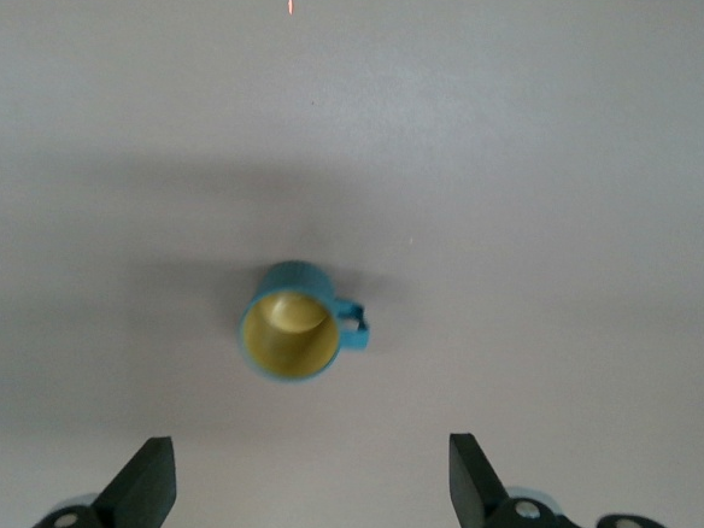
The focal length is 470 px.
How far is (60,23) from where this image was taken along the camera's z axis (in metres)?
0.389

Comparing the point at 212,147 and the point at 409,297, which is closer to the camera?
the point at 212,147

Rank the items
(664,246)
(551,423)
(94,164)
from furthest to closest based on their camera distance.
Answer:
(551,423) > (664,246) > (94,164)

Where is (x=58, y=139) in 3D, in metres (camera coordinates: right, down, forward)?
(-0.263, -0.112, 0.411)

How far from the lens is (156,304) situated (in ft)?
1.486

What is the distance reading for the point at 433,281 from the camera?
45.9cm

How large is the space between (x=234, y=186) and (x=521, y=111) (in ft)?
0.879

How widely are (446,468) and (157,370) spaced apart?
329 mm

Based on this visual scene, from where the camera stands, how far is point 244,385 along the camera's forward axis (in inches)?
18.84

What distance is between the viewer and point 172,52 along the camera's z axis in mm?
398

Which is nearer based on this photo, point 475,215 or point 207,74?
point 207,74

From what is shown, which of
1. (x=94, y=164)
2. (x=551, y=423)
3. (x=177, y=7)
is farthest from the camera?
(x=551, y=423)

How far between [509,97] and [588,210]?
0.436 ft

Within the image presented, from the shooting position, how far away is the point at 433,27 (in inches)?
15.81

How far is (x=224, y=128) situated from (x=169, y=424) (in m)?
0.311

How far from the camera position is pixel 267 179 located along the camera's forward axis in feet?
1.403

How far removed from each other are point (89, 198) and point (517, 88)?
1.314 feet

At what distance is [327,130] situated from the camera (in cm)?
41.9

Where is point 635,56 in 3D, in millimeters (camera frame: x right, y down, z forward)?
(249, -183, 414)

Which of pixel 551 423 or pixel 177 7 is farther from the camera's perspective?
pixel 551 423

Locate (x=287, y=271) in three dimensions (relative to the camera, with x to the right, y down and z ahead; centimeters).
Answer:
(-5.9, 0.7, 42.6)

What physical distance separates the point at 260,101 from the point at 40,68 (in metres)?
0.191

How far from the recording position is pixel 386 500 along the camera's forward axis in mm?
521
